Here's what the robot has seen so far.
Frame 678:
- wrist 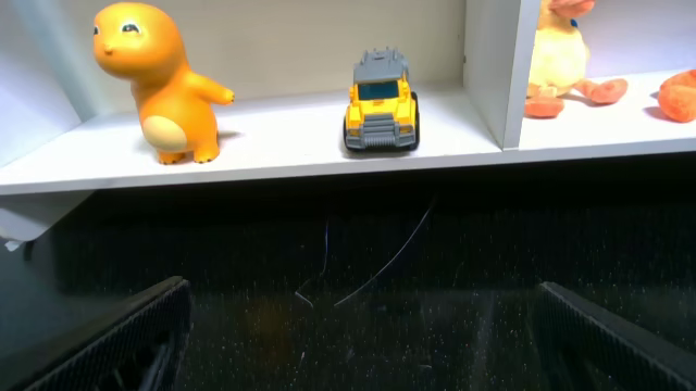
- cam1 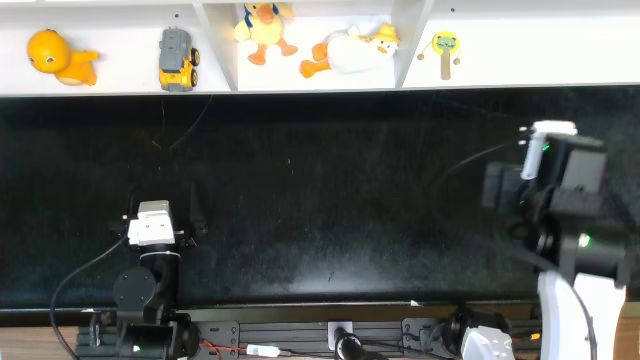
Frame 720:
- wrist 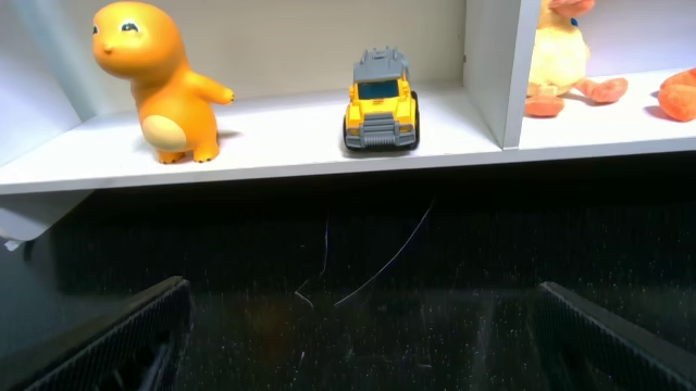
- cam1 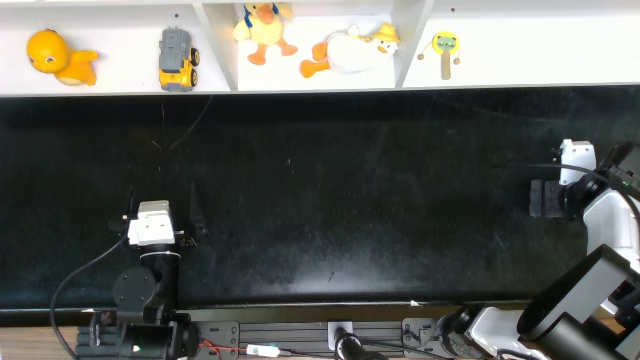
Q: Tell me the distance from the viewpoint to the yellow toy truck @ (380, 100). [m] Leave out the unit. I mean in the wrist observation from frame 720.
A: 0.284
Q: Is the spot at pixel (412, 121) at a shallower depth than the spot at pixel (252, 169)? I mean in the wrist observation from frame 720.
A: Yes
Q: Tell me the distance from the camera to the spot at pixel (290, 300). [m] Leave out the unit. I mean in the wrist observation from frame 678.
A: 0.304
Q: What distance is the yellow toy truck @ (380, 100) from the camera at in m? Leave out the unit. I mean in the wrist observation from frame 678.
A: 0.285
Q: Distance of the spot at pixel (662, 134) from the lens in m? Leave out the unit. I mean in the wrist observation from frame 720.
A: 0.269
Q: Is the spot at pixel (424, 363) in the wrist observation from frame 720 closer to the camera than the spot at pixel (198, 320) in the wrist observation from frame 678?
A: Yes
